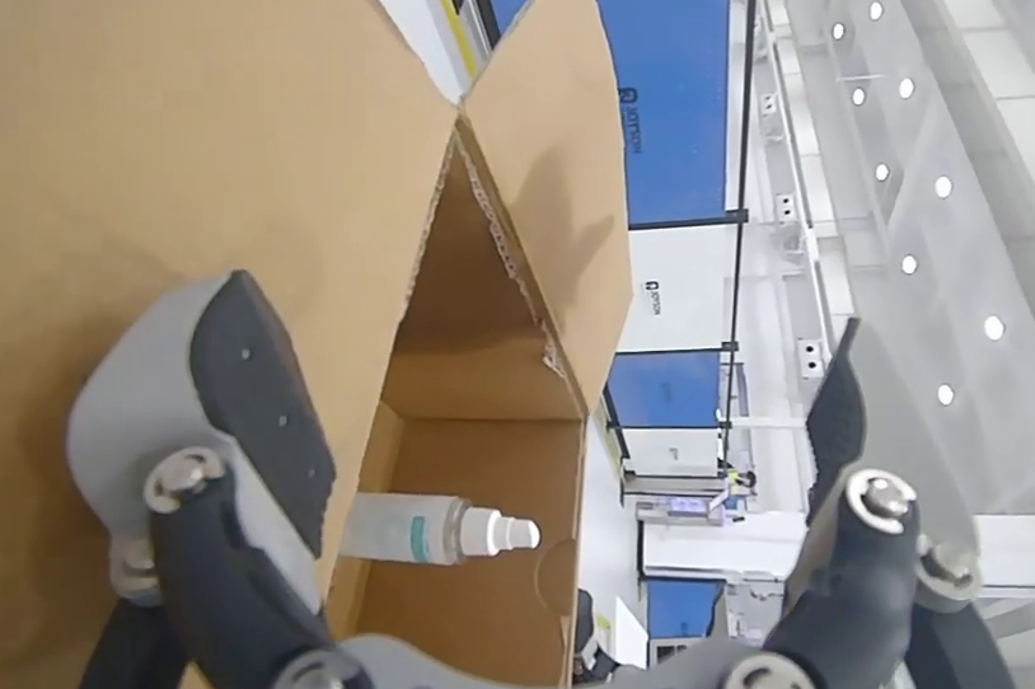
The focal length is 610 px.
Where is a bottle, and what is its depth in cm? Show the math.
Pixel: (425, 525)
Endpoints: (439, 566), (444, 496)
Span in pixels = sqrt((444 - 439)**2 + (566 - 496)**2) = 70 px
Physical span ~ 4.0 cm
Distance = focal length * physical span / span in pixels = 610 * 4.0 / 70 = 34.9 cm
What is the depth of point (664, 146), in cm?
284.8
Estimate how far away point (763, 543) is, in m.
6.10
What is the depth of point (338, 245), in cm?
16.7
